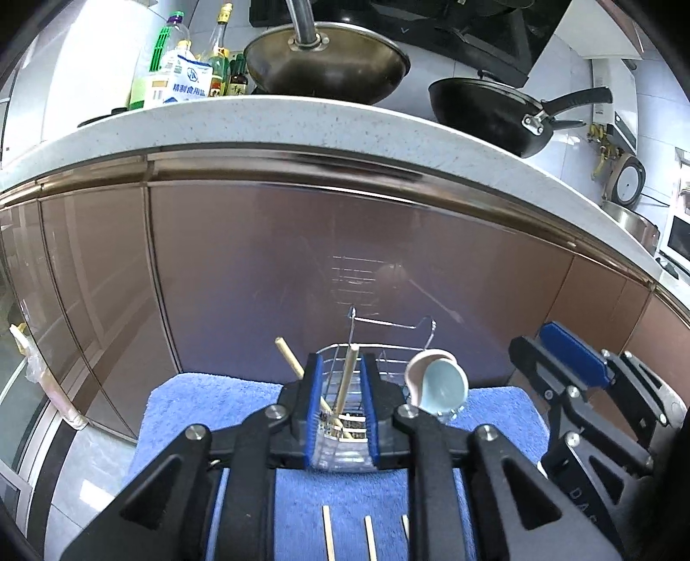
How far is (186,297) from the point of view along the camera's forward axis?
0.915ft

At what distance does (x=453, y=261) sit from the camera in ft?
0.91

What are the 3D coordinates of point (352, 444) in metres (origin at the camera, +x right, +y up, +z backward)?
(0.010, -0.135, -0.205)

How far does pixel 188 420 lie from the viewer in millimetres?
264

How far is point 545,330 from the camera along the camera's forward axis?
0.428ft

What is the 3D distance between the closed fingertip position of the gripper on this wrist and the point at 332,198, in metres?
0.16

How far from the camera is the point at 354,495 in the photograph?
224mm

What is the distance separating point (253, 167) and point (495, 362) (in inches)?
17.38

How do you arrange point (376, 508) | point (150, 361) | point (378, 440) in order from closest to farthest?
point (378, 440) < point (376, 508) < point (150, 361)

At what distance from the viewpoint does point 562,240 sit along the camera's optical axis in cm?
27.1

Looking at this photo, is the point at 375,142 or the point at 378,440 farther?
the point at 375,142

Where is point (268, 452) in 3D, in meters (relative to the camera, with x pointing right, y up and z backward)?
(-0.021, -0.045, -0.062)

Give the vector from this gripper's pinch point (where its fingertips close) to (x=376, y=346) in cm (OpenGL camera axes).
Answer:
(4.5, -3.6, -20.2)

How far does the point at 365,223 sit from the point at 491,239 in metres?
0.15

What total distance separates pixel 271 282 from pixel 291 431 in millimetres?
218

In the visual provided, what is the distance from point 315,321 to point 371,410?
0.735ft

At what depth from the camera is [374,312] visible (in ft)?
1.00

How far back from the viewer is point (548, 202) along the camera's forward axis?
23.4cm

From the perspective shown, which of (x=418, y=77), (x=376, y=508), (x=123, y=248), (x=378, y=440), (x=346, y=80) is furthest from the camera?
(x=418, y=77)

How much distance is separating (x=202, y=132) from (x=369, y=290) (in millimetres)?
238

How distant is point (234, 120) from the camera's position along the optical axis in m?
0.18

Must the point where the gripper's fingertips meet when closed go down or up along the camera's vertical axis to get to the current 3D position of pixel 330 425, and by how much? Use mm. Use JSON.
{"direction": "down", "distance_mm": 80}

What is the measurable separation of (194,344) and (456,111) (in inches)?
25.37

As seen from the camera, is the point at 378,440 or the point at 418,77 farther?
the point at 418,77

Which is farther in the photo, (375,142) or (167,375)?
(167,375)

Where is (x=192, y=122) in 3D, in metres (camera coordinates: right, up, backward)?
(-0.137, 0.154, -0.178)

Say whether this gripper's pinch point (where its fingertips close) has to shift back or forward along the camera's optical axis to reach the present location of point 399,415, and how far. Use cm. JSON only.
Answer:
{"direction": "back", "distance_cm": 5.4}
